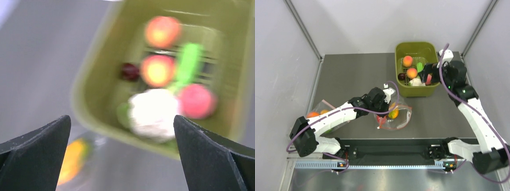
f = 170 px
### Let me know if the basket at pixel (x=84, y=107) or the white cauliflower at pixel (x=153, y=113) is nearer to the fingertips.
the basket

